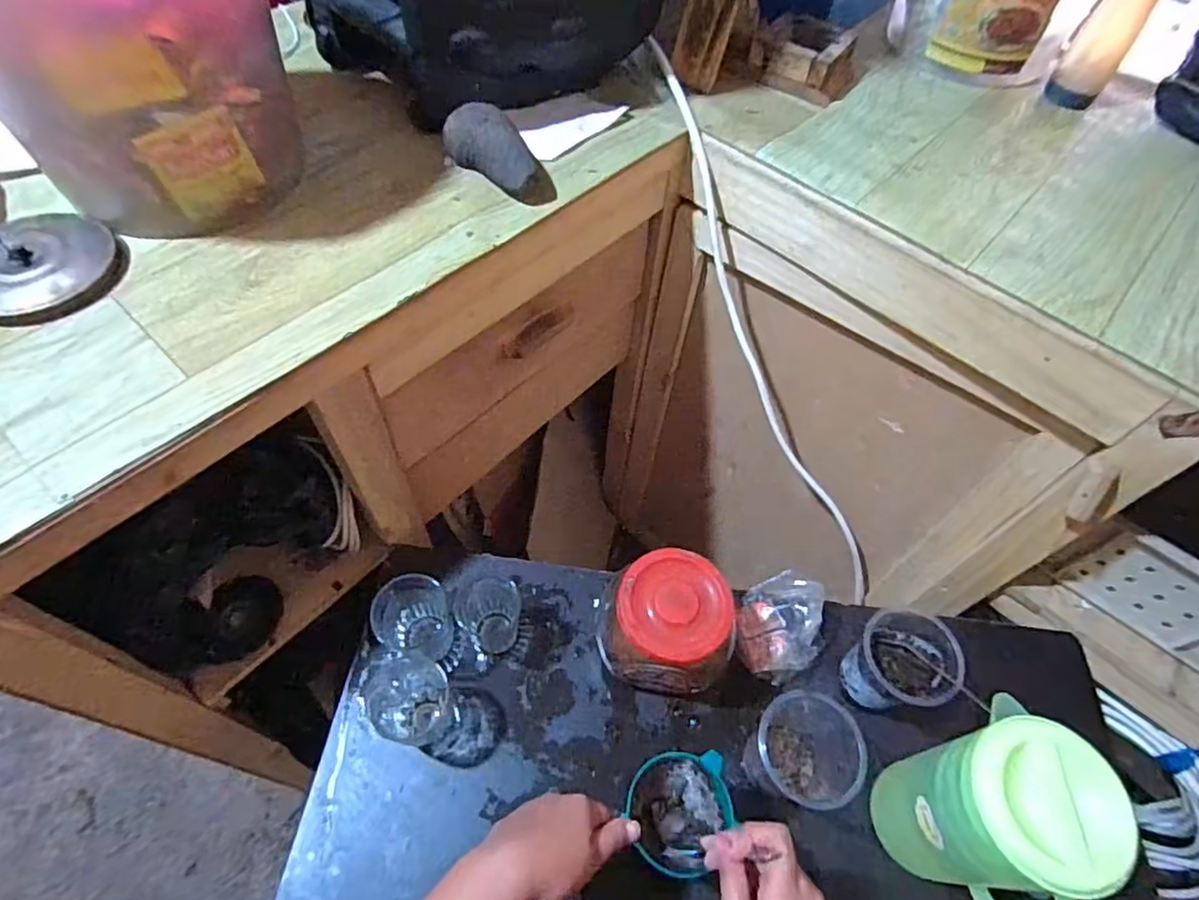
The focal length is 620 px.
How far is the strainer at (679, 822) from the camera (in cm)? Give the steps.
Opposite edges: (678, 750), (678, 879)
Real size ≈ 10.4 cm
Size in the image = 879 - 750 = 129 px
Depth = focal length · real size / size in the image = 620 · 10.4 / 129 = 50.0 cm
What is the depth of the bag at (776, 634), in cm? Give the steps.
Opposite edges: (781, 572), (781, 683)
Real size ≈ 11.8 cm
Size in the image = 683 - 572 = 111 px
Depth = focal length · real size / size in the image = 620 · 11.8 / 111 = 65.9 cm
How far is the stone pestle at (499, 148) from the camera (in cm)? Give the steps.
Opposite edges: (443, 126), (557, 195)
Real size ≈ 13.0 cm
Size in the image = √((557 - 443)² + (195 - 126)²) = 133 px
Depth = focal length · real size / size in the image = 620 · 13.0 / 133 = 60.6 cm
